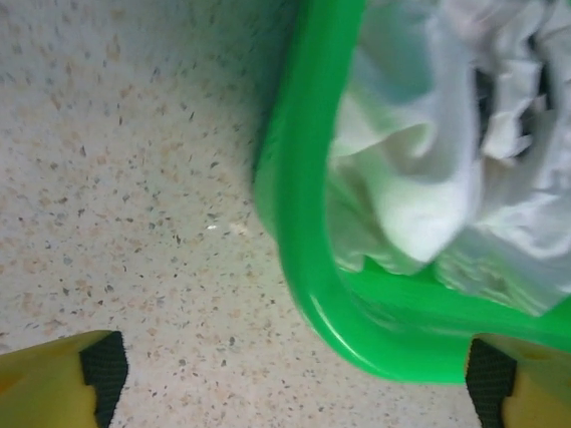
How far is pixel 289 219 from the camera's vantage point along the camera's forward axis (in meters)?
0.108

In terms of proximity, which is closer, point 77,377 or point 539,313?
point 77,377

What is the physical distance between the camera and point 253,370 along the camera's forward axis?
0.211 m

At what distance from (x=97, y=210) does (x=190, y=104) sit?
0.065 m

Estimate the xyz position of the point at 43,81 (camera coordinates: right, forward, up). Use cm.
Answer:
(-9.7, 15.5, 5.3)

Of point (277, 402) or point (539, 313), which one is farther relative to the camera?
point (539, 313)

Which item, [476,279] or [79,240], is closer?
[79,240]

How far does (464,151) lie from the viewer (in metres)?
0.151

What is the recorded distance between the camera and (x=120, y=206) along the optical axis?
173 millimetres

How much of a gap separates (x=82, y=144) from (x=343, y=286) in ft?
0.407

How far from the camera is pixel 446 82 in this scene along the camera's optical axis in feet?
0.489

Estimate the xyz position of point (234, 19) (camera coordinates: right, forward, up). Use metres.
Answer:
(-0.026, 0.194, 0.098)

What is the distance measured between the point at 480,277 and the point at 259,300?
6.18 inches

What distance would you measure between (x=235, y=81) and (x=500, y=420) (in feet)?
0.574

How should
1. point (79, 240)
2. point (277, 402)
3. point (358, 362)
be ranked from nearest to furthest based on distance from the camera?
1. point (358, 362)
2. point (79, 240)
3. point (277, 402)

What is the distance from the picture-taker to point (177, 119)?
0.600ft

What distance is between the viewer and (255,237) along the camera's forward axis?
0.208 meters

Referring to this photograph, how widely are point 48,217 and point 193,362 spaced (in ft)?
0.312

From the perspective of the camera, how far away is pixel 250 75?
0.659 feet

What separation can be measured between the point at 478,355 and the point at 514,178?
0.202 m

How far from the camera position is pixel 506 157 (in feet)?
0.825

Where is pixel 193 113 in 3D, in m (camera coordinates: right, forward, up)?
(-0.044, 0.187, 0.048)

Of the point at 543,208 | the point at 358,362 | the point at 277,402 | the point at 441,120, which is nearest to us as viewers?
the point at 358,362
